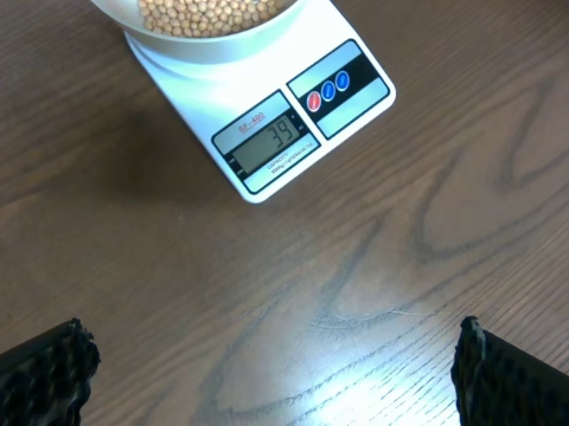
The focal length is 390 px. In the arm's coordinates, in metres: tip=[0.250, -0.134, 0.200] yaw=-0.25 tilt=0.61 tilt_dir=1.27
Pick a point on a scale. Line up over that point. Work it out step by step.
Scale: pixel (273, 107)
Where the gripper would land: (265, 297)
Error right in the image: about 0.003 m
Error up in the image: about 0.146 m
Image right, in the arm's axes = (cos(yaw), sin(yaw)) = (cos(-0.25), sin(-0.25)) = (0.969, -0.247)
Image up, in the arm's axes = (-sin(yaw), cos(yaw)) = (0.247, 0.969)
Move = error right * image right + error up * image up = 0.003 * (0.969, -0.247) + 0.146 * (0.247, 0.969) = (0.039, 0.141) m
Goal = tip + move = (0.250, -0.134) + (0.039, 0.141) = (0.289, 0.007) m
Distance to move = sqrt(0.039^2 + 0.141^2) = 0.146 m
Already lined up (within 0.02 m)? 0.146 >= 0.02, so no
